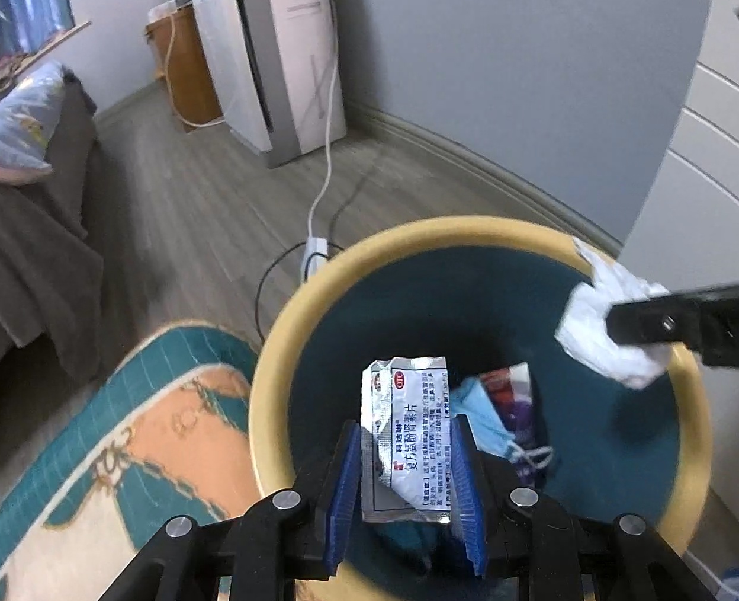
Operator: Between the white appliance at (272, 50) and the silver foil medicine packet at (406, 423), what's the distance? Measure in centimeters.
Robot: 82.8 cm
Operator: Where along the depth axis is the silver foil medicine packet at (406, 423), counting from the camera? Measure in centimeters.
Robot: 11.4 cm
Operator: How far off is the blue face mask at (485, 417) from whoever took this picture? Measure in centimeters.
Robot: 29.3 cm
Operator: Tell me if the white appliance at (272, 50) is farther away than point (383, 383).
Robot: Yes
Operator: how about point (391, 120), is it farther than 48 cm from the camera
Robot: Yes
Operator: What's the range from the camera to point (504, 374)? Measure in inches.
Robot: 12.3 in
